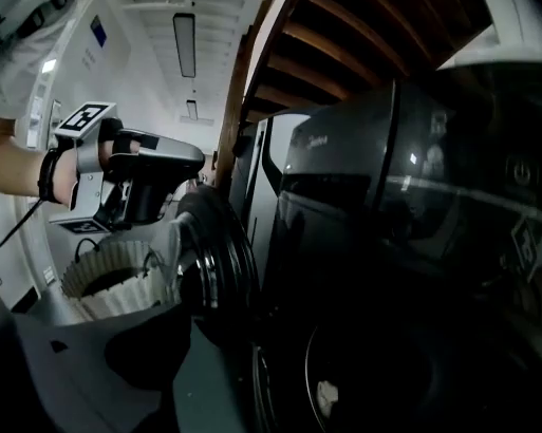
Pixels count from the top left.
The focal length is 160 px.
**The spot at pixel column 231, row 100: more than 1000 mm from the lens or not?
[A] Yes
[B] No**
A

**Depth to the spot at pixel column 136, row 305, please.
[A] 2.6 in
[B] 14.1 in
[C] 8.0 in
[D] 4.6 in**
B

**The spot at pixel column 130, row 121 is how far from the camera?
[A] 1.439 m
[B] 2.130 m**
A

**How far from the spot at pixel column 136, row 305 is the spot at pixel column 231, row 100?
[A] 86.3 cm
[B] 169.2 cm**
B

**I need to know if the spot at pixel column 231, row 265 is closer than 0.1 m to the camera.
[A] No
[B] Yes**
A

